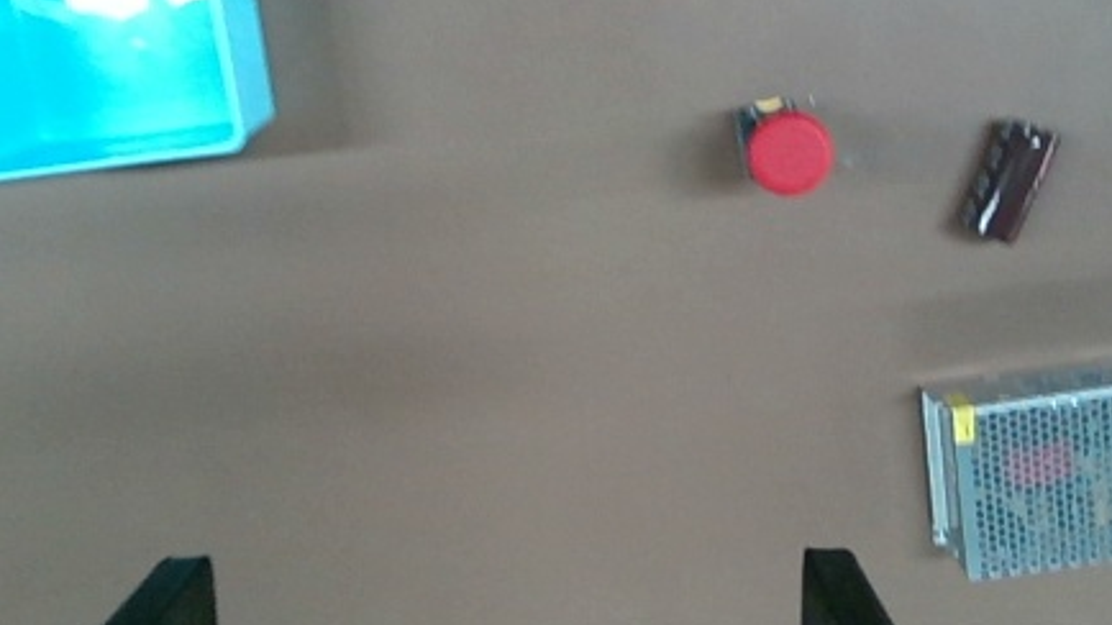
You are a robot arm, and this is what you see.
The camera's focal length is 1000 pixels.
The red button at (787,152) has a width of 4.0 centimeters.
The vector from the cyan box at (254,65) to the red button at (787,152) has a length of 26.4 centimeters.
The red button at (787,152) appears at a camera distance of 44.9 centimeters.
